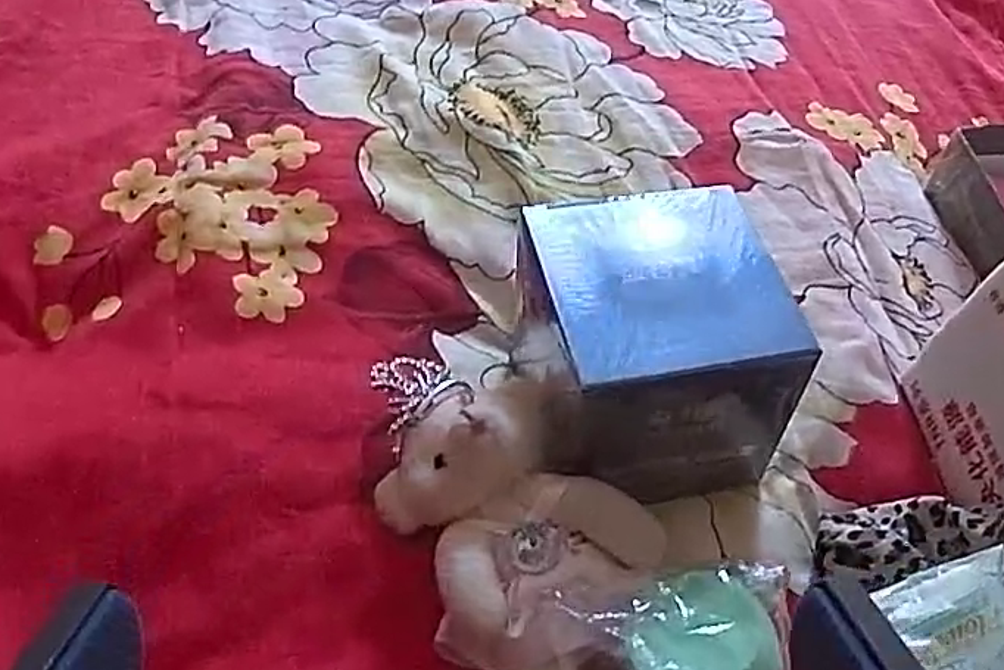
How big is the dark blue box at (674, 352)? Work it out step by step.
True size ≈ 10.2 cm
Opposite edges: (655, 191), (693, 500)
Size in pixels = √((693 - 655)² + (500 - 191)²) = 311 px
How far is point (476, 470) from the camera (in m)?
0.254
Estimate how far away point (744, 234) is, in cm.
27.6
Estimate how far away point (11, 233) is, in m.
0.309
